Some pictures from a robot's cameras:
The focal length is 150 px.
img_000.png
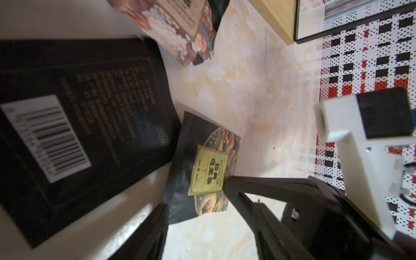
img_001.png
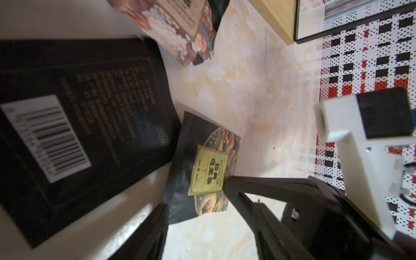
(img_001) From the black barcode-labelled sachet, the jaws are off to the right as seen in the photo.
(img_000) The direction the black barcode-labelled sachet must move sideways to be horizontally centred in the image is right.
